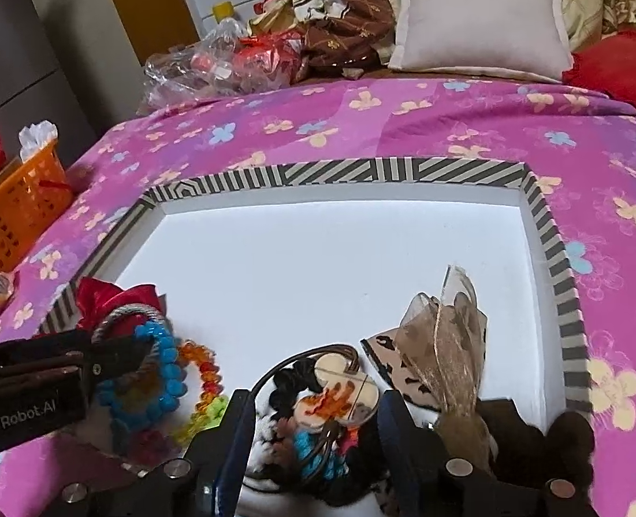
Query: Would pixel column 17, row 214 be farther from the viewpoint than pixel column 468, row 337?
Result: Yes
Query: Which is closer to the camera if you compare pixel column 413, row 17 and pixel column 157, row 189?
Result: Pixel column 157, row 189
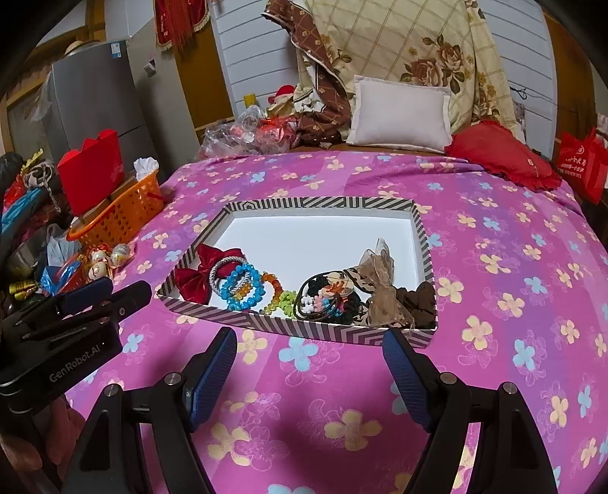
Query: Would pixel column 474, row 131 be farther from the viewpoint than pixel column 184, row 134?
Result: No
Query: Which is closer to the camera if you compare pixel column 357, row 227 and pixel column 254, row 97?
Result: Pixel column 357, row 227
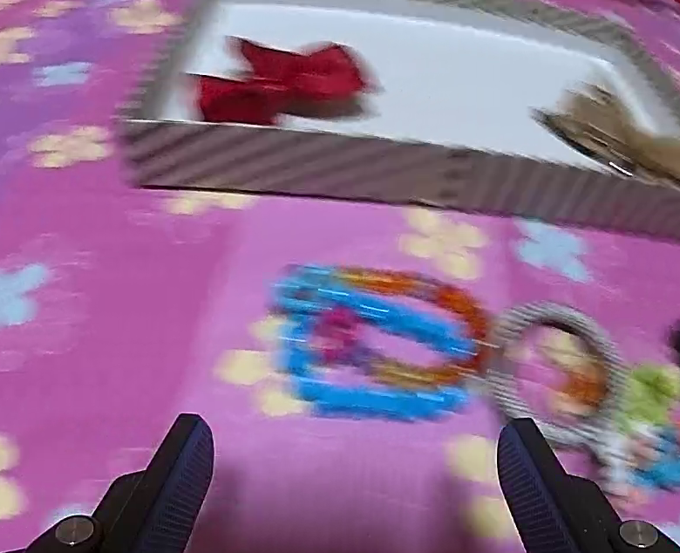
Query: Would pixel column 140, row 350 be farther from the viewpoint than pixel column 320, row 112?
Result: No
Query: Which is closer to the camera if you compare pixel column 230, row 342 and pixel column 435, row 3?
Result: Pixel column 230, row 342
